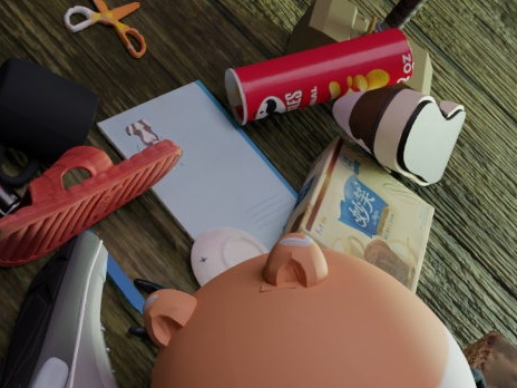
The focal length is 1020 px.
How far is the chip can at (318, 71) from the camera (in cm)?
124.3
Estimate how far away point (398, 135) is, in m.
1.23
